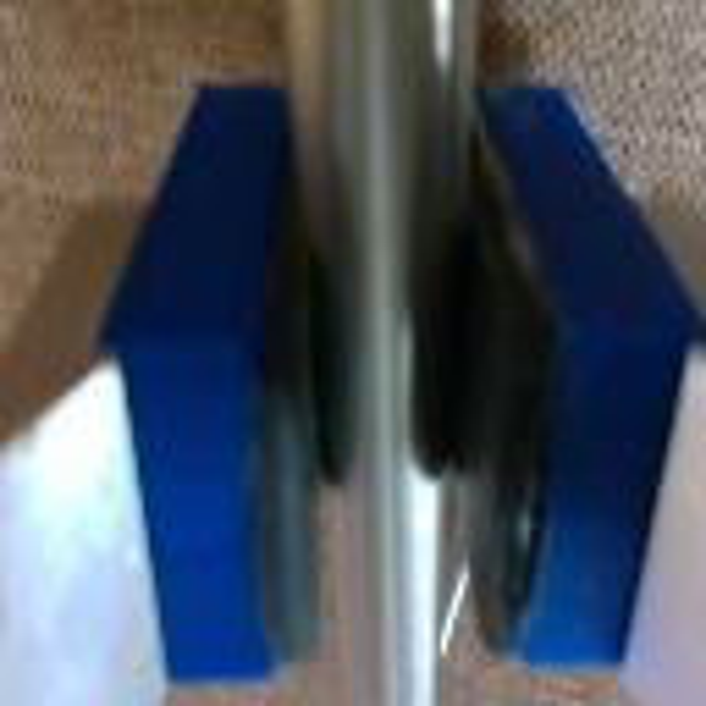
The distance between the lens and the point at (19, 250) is 11.9cm.
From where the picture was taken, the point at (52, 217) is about 11.7cm away.
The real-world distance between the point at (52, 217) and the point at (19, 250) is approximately 0.8cm.
